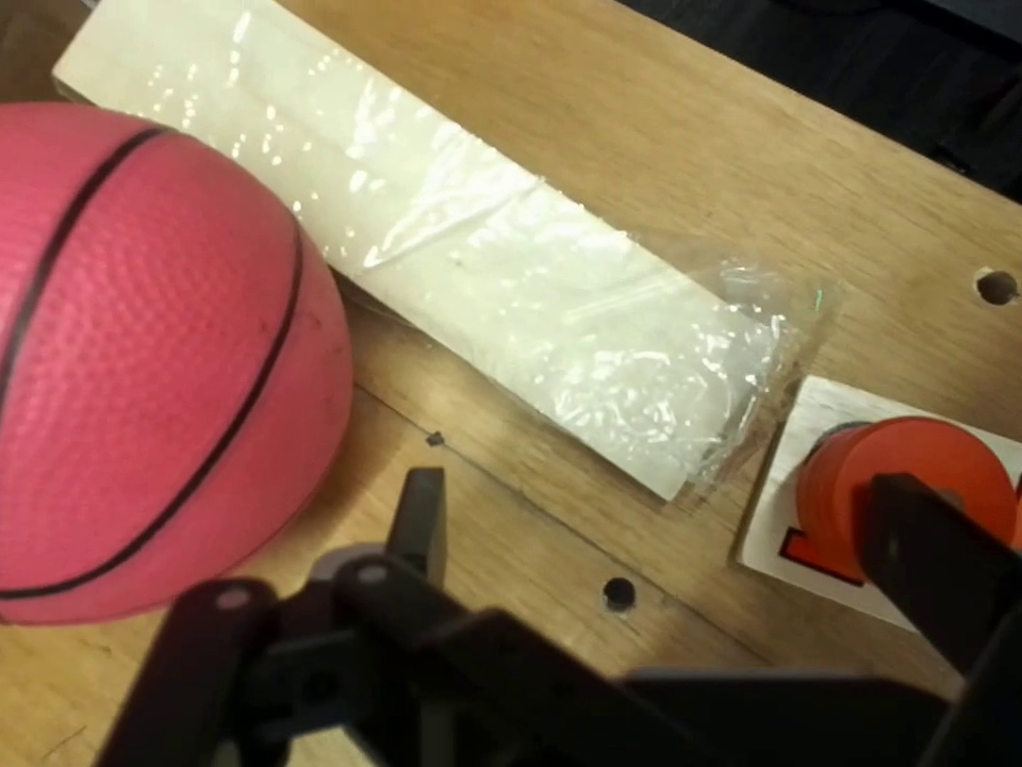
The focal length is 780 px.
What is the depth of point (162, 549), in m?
0.154
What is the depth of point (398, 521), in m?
0.134
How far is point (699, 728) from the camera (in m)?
0.087
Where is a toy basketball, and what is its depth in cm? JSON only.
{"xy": [92, 379], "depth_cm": 13.6}
